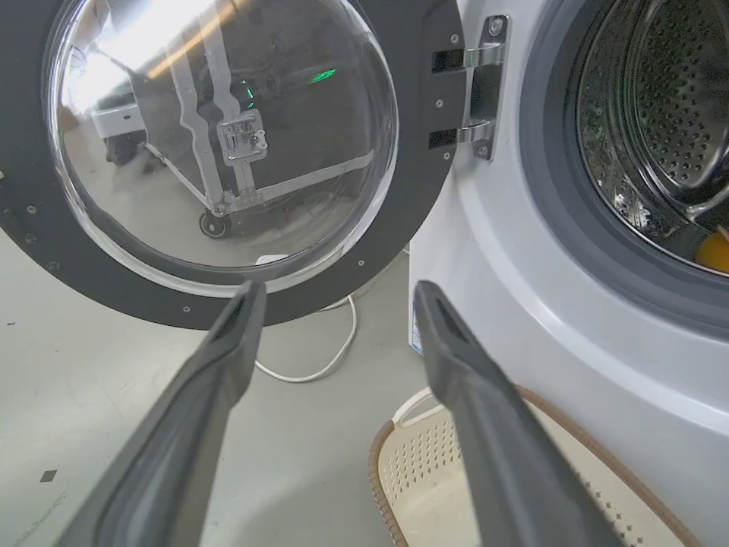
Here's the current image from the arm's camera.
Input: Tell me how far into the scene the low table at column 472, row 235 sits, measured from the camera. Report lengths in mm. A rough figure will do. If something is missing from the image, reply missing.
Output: missing
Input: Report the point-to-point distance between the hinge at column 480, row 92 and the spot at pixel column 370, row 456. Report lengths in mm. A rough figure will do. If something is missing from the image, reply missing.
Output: About 413 millimeters.
